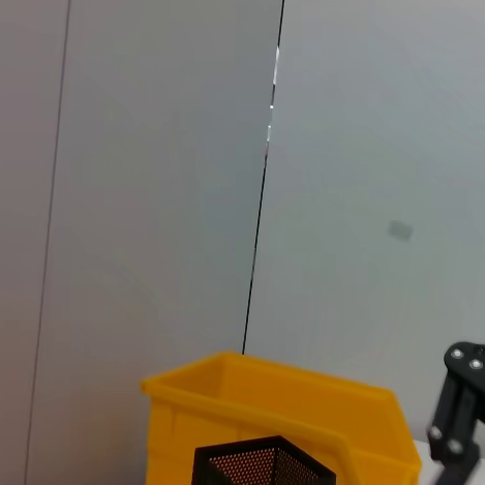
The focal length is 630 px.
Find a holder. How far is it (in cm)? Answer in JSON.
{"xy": [262, 465], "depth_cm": 46.2}
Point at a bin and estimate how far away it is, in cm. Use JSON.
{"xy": [282, 403], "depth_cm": 61.1}
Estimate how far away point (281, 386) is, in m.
0.612
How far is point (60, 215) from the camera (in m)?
0.515
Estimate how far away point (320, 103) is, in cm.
84.1
